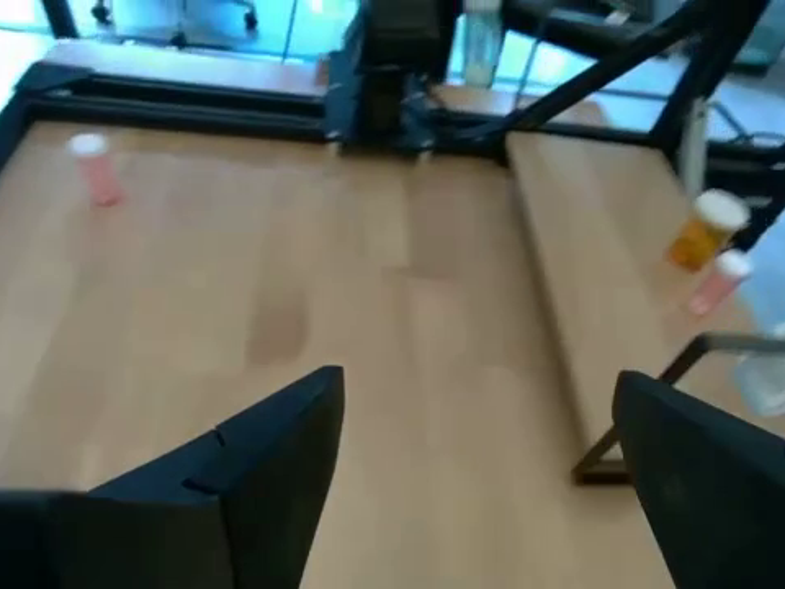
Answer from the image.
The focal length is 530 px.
Find the left/right offset of the white bottle seen at x=784, y=378 relative to the tips of the gripper. Use inches.
right by 9.7
Is the gripper going to be short of the white bottle seen at x=784, y=378 even after moving 5 inches in the direction it points?
Yep
